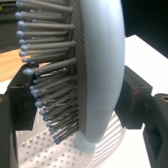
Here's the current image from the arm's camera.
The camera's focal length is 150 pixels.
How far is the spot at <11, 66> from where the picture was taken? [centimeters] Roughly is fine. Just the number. 31
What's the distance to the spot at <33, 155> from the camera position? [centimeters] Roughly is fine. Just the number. 20
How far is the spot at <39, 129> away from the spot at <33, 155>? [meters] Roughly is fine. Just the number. 0.04
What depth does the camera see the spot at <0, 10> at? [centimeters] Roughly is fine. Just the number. 155
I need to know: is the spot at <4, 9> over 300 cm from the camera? nope
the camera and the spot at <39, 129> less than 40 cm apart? yep
